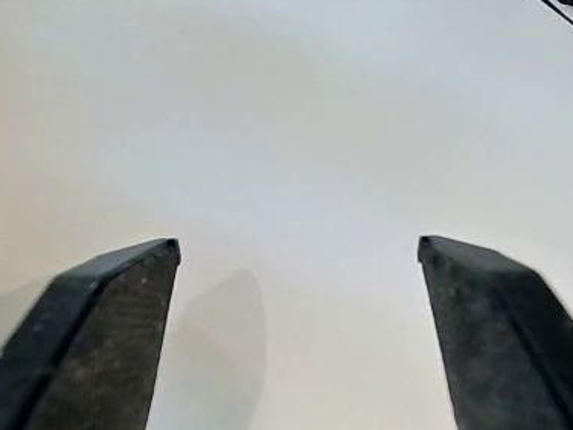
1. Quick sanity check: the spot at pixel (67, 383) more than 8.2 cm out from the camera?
No
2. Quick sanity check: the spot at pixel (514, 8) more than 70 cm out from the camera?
No
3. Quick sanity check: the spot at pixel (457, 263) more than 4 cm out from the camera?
Yes
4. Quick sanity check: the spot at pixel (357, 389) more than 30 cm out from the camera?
No
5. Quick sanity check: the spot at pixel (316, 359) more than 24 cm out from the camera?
No
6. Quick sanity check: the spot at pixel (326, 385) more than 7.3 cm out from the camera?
Yes
